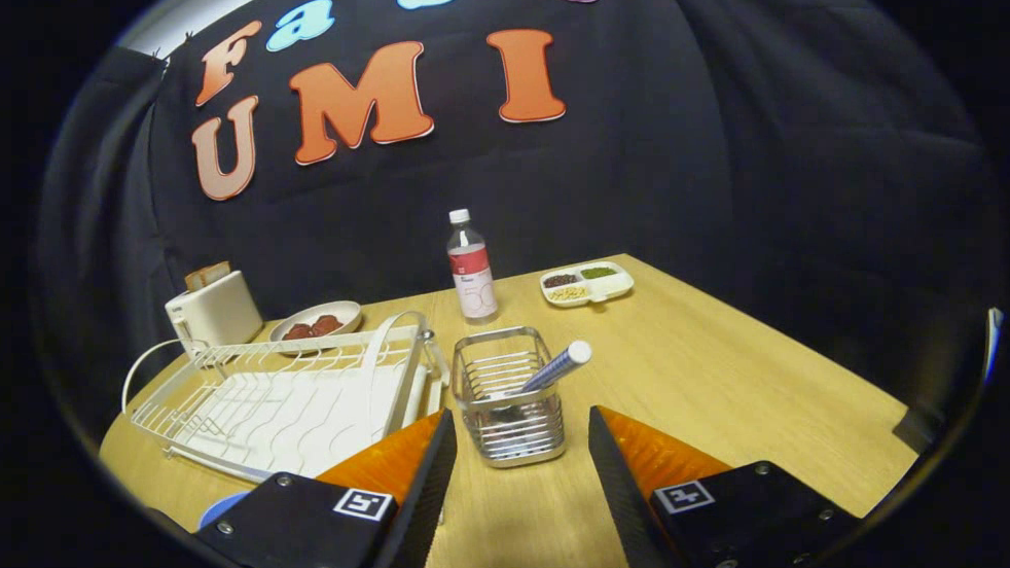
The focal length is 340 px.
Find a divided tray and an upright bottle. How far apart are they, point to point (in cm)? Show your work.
Divided tray: at (587, 283), depth ≈ 54.6 cm
Upright bottle: at (470, 268), depth ≈ 48.2 cm
Difference in the image plane ≈ 18.6 cm
Depth difference = 54.6 - 48.2 = 6.4 cm
Distance = √(difference in the image plane² + depth difference²) = √(18.6² + 6.4²) = 19.7 cm
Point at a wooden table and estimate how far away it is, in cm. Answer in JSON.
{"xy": [720, 385], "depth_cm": 28.2}
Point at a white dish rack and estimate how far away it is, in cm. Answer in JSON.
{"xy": [289, 397], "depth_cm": 34.5}
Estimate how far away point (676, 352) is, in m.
0.353
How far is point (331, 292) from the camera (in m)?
0.736
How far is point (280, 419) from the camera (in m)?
0.301
